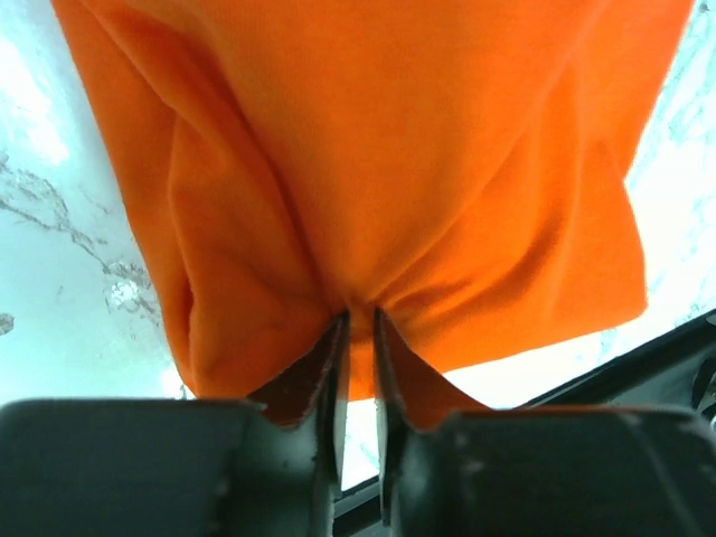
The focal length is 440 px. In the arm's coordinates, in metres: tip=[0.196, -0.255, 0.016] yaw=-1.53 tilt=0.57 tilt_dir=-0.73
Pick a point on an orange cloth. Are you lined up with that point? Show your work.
Orange cloth: pixel (421, 157)
Where the gripper would land: (359, 325)
Gap right in the picture ≈ 0.018 m
Gap up in the picture ≈ 0.055 m
Picture right, in the arm's axes = (cos(yaw), sin(yaw)) = (cos(-1.53), sin(-1.53)) = (0.041, -0.999)
Picture up, in the arm's axes = (-sin(yaw), cos(yaw)) = (0.999, 0.041)
Move = gap right × picture right + gap up × picture up = 0.018 × (0.041, -0.999) + 0.055 × (0.999, 0.041) = (0.056, -0.016) m
Goal = tip + move = (0.196, -0.255) + (0.056, -0.016) = (0.252, -0.271) m
Distance to move = √(0.056² + (-0.016)²) = 0.058 m
Lined up (within 0.02 m)? 0.058 ≥ 0.02, so no
